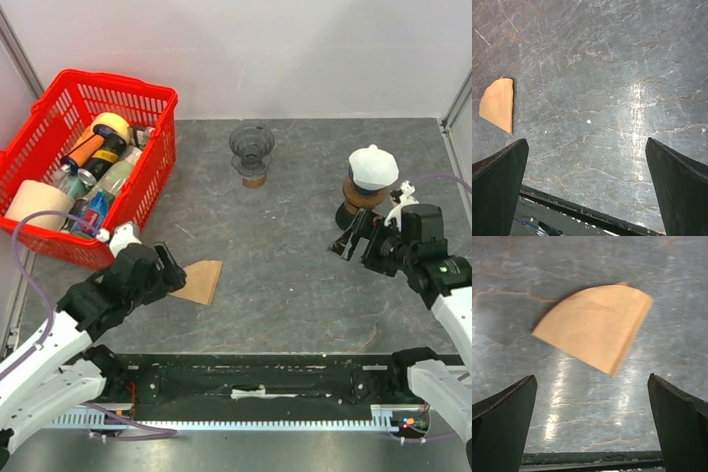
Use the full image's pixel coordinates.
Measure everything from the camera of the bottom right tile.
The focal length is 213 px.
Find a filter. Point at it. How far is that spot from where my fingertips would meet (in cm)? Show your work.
Where the fingertips would meet: at (592, 380), depth ≈ 14.9 cm
Filter: at (597, 327), depth ≈ 25.5 cm
Ahead = object depth − fingertip depth = 25.5 − 14.9 = 10.6 cm
Right of the fingertips ≈ 0.4 cm
Down from the fingertips ≈ -5.1 cm
Straight-line distance = √(ahead² + right² + down²) = √(10.6² + 0.4² + (-5.1)²) = 11.8 cm
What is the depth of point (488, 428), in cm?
7.9
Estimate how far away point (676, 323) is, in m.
0.31
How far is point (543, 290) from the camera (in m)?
0.23
